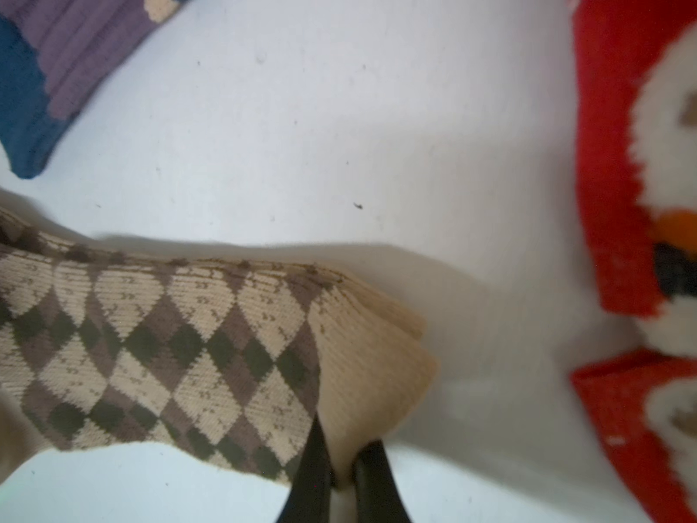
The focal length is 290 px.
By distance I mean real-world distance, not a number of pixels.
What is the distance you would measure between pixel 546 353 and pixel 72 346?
179 millimetres

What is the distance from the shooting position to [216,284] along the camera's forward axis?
9.7 centimetres

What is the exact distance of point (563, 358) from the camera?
83 millimetres

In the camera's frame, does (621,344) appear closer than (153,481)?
Yes

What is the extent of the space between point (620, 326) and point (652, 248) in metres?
0.022

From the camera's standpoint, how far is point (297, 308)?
0.310 feet

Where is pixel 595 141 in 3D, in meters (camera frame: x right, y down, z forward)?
(0.054, -0.025, 0.067)

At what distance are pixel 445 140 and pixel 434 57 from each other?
0.77 inches

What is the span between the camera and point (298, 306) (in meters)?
0.094

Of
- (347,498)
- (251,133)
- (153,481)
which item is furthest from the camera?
(153,481)

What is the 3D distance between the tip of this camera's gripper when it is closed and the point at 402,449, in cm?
2.6

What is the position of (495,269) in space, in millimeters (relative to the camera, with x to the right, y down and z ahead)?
(40, 2, 83)

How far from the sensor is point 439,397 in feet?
0.310

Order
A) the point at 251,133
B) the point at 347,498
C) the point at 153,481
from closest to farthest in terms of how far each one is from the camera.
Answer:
the point at 347,498
the point at 251,133
the point at 153,481

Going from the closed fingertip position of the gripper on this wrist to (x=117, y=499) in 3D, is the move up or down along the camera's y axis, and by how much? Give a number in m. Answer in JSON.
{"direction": "down", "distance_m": 0.064}

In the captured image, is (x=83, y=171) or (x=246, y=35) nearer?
(x=246, y=35)

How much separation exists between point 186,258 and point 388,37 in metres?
0.093

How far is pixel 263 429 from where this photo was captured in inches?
4.26

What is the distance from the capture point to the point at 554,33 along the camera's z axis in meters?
0.070

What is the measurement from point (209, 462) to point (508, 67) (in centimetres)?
16.3

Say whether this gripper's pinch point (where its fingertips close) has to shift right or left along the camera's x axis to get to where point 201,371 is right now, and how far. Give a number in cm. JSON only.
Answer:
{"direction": "left", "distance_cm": 5.1}

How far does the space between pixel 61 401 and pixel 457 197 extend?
19.1cm

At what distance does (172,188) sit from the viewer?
0.102 meters

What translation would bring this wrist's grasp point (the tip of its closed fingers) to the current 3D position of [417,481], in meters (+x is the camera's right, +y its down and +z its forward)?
(0.028, 0.021, 0.007)

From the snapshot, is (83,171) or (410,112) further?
(83,171)

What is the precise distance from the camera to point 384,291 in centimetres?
9.1

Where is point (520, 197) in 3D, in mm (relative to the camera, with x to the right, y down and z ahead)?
(44, -15, 78)
